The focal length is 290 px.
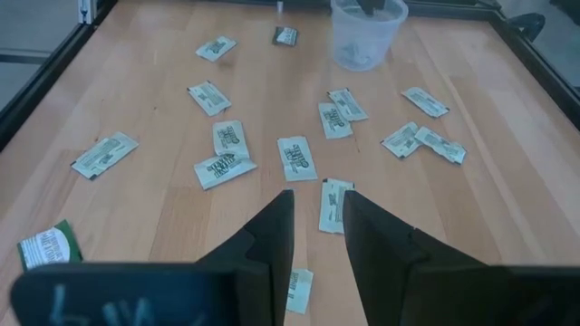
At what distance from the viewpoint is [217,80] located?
41.5cm

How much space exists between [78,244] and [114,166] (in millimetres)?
87

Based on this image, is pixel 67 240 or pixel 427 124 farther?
pixel 427 124

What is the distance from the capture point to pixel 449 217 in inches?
11.95

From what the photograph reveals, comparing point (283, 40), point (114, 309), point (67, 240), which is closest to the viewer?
point (114, 309)

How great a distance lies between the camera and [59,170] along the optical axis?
1.007 ft

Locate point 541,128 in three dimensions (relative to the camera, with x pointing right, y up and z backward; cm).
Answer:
(34.2, 4.5, -39.8)

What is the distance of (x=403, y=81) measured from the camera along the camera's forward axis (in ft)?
1.45

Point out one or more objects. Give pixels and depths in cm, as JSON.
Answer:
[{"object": "packets", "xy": [297, 156], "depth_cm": 34.0}]

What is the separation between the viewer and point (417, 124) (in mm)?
386

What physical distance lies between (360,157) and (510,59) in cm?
37.5

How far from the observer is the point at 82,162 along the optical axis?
315 mm

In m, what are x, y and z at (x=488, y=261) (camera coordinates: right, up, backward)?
(0.188, -0.095, -0.278)

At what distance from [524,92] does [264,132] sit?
1.321 feet

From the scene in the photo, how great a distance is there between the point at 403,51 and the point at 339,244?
368mm

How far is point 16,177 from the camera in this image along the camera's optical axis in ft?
0.98

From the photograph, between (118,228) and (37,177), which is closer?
(118,228)

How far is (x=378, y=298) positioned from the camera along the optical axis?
7.5 centimetres
